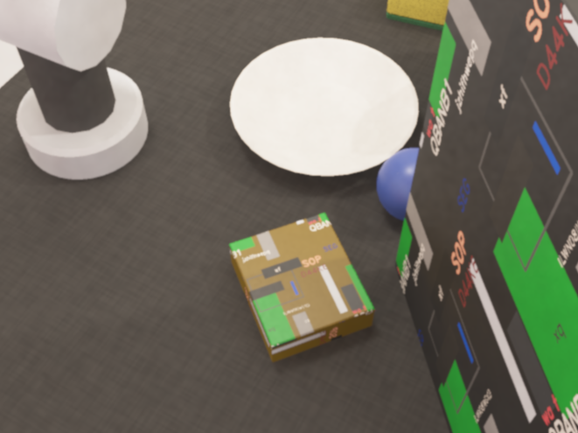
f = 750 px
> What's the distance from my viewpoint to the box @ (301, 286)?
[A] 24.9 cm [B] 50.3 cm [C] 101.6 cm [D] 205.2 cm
B
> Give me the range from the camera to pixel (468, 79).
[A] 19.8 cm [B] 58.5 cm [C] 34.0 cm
C
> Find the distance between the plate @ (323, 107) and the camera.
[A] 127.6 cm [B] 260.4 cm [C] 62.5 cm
C
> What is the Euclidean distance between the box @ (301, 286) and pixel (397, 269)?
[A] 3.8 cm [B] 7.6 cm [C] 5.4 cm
B
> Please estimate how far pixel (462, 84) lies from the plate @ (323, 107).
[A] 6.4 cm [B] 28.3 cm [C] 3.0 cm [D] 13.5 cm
B
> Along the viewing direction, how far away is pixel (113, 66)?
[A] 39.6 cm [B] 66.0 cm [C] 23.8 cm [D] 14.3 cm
B
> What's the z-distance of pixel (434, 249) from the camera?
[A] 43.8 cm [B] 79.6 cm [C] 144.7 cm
A
